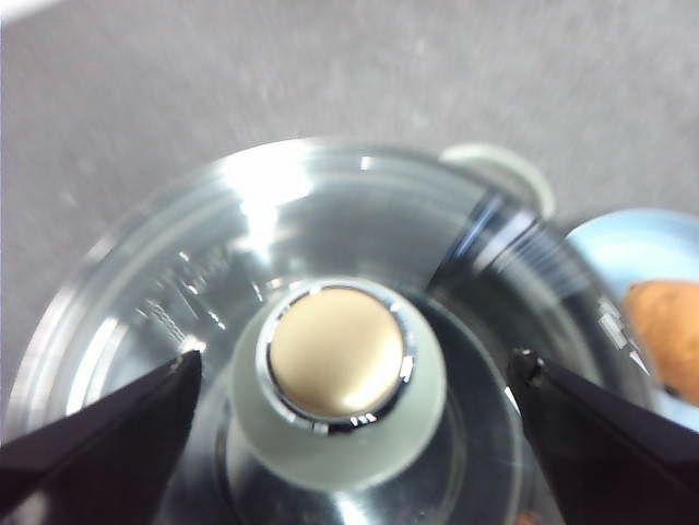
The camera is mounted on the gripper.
Report fingertip-to-knob at [339, 383] range. Answer: About 0.010m.
